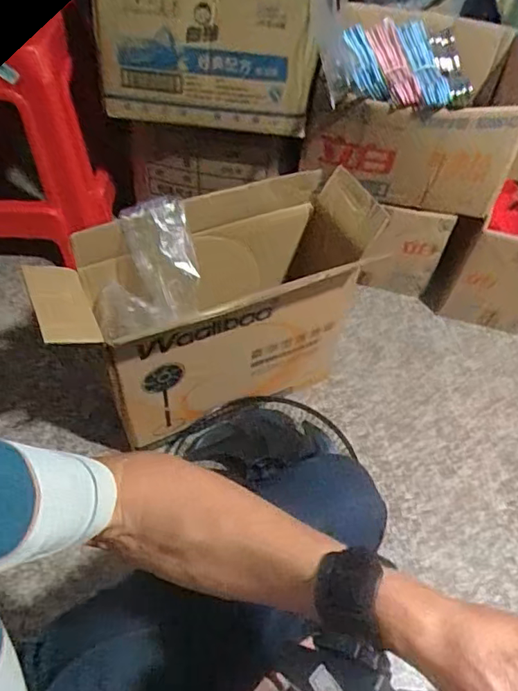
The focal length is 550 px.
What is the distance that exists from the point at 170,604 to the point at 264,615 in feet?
0.271

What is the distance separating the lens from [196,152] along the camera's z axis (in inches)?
41.68

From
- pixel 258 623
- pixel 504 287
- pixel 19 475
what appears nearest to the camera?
pixel 19 475

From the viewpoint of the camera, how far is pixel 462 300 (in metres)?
1.207

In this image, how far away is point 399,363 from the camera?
45.80 inches

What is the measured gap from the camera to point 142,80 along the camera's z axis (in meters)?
0.961

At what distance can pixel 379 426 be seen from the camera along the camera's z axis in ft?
3.524

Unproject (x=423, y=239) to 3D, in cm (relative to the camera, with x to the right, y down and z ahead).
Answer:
(34.1, -22.1, 113.9)

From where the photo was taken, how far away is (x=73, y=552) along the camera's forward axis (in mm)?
885

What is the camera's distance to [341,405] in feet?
3.584

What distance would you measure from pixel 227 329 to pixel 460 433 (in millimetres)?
540

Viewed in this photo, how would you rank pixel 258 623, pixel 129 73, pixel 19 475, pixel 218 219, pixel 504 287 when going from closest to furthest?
pixel 19 475 < pixel 258 623 < pixel 218 219 < pixel 129 73 < pixel 504 287

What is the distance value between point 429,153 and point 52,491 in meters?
0.876

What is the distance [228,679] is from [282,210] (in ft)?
2.221

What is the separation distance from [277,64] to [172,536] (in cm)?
78.2

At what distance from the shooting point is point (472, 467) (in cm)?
103.4

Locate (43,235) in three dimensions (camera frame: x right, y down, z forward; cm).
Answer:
(-45.4, -23.2, 115.5)

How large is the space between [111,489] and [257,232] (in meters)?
0.630

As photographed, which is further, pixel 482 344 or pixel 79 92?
pixel 482 344

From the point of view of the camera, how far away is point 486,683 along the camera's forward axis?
261 mm

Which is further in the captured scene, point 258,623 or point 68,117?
point 68,117

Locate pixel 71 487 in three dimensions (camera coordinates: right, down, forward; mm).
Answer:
(-115, 87, 337)

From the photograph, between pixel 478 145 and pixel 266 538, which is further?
pixel 478 145
